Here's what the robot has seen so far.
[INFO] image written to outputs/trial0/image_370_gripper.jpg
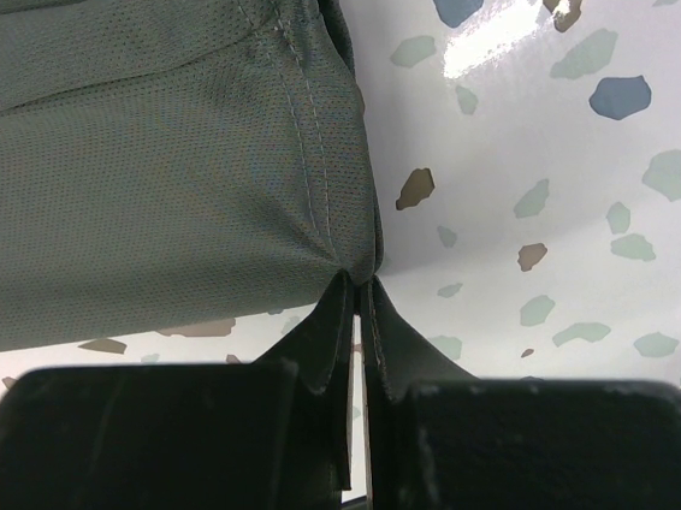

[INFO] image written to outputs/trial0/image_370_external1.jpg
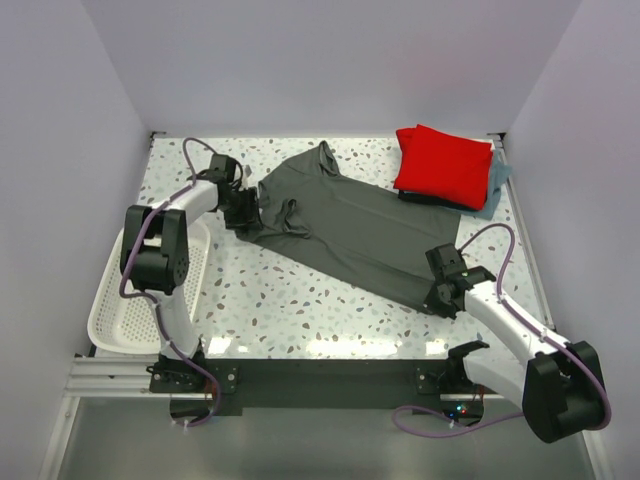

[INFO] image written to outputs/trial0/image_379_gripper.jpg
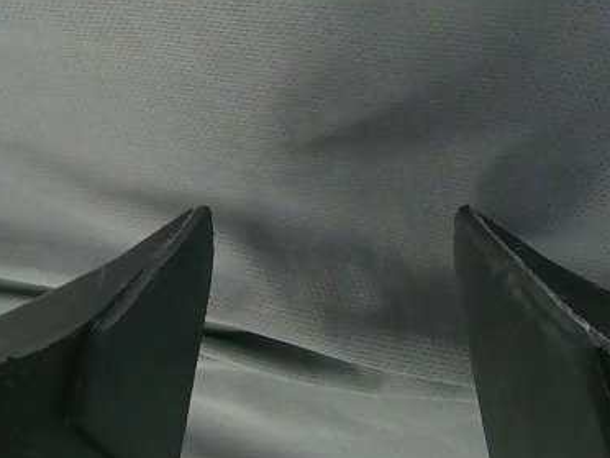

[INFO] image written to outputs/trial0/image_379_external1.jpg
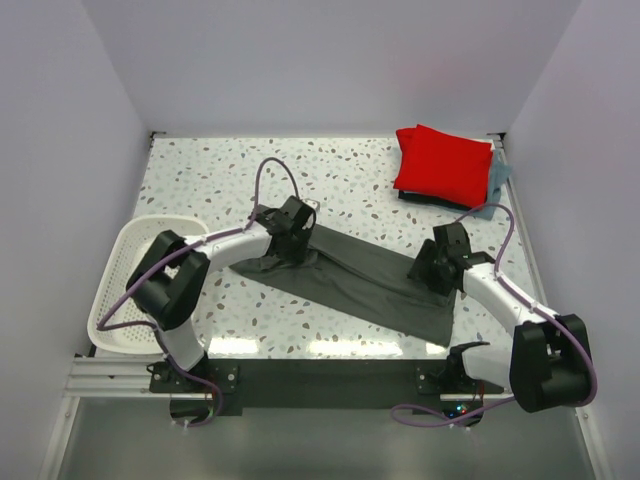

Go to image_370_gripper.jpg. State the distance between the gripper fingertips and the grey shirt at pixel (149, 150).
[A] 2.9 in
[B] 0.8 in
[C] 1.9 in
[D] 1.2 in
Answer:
[A]
